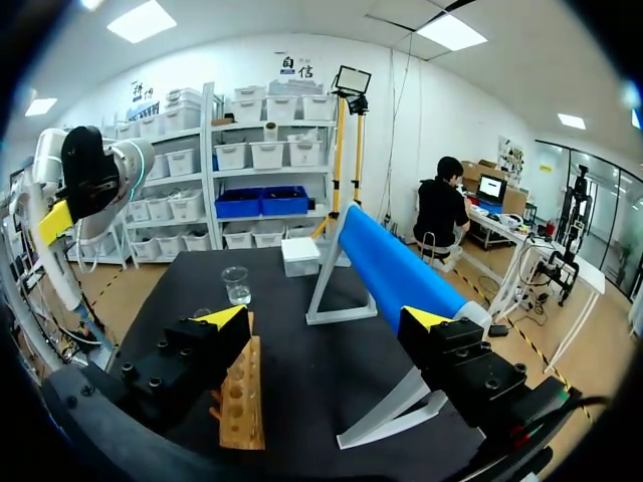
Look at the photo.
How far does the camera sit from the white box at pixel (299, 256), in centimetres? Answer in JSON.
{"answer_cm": 60.2}
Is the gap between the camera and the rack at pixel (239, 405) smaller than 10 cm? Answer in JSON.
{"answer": false}
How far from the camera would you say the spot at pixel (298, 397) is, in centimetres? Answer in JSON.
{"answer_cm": 27.5}
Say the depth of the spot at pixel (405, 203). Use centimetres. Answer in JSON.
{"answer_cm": 270.3}
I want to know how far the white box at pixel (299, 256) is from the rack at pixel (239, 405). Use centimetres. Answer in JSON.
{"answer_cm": 44.5}
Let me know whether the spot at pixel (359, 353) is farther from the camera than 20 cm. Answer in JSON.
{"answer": true}
